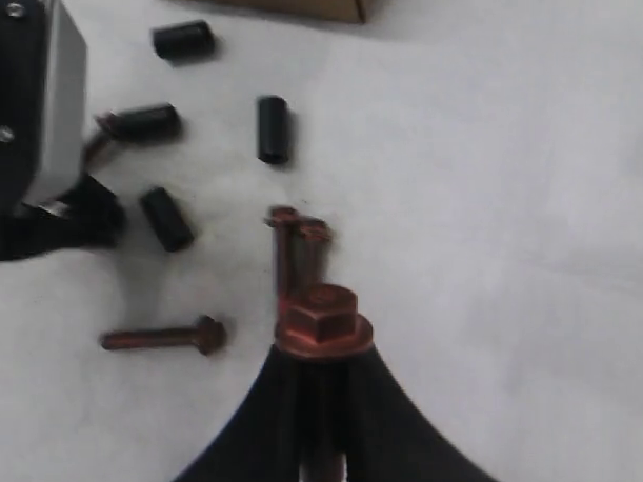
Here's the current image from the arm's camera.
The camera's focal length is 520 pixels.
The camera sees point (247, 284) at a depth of 29.6 cm.
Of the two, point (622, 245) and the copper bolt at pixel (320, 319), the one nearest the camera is the copper bolt at pixel (320, 319).
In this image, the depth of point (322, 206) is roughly 29.5 cm.
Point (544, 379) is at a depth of 25.1 cm.
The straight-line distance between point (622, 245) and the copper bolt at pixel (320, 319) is 21.9 cm.
